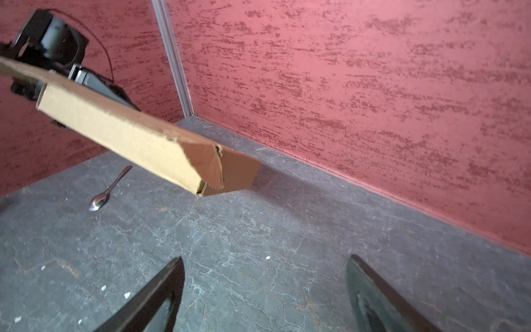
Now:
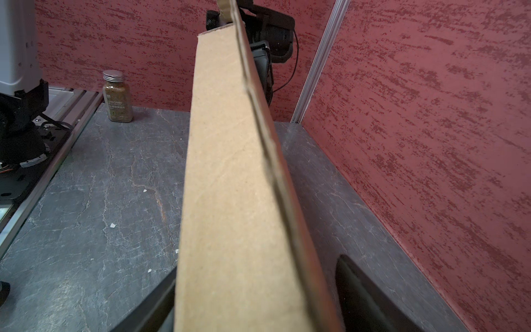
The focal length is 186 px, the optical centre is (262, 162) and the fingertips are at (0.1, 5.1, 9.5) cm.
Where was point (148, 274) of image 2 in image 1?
[79, 325]
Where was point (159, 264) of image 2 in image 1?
[89, 310]
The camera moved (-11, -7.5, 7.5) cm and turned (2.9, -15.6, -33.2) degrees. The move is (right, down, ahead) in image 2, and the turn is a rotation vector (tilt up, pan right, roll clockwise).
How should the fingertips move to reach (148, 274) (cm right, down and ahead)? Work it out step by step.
Same point in image 1: (79, 325)
Lens distortion: small
Corrected for the turn = (79, 325) rotated by (-2.9, 15.6, 33.2) degrees = (109, 211)
Parallax in y = 211 − 274 = -63 px
Pixels from centre = 211 − 162 = 49 px
Depth = (focal length × move down − pixels from centre × move ahead) / parallax = (186 × (-7.5) − 49 × 7.5) / (-63) = (-1395 − 367.5) / (-63) = -1762.5 / (-63) = 28.0 cm
Right of the camera ≈ -17.2 cm
Down from the camera ≈ 15.7 cm
Offset = (right, down, depth) − fingertips = (-17.2, 15.7, 28.0) − (0.1, 5.1, 9.5) = (-17.3, 10.6, 18.5) cm
Is that point where the fingertips would close? no
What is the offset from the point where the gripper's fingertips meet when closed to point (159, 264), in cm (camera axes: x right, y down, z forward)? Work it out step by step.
Same point in image 1: (89, 310)
Lens distortion: small
Corrected for the turn = (89, 310) rotated by (-2.9, 15.6, 33.2) degrees = (120, 206)
Parallax in y = 206 − 264 = -58 px
Pixels from centre = 206 − 162 = 44 px
Depth = (focal length × move down − pixels from centre × move ahead) / parallax = (186 × (-7.5) − 44 × 7.5) / (-58) = (-1395 − 330) / (-58) = -1725 / (-58) = 29.7 cm
Right of the camera ≈ -16.3 cm
Down from the camera ≈ 15.2 cm
Offset = (right, down, depth) − fingertips = (-16.3, 15.2, 29.7) − (0.1, 5.1, 9.5) = (-16.4, 10.1, 20.2) cm
Is that point where the fingertips would close? no
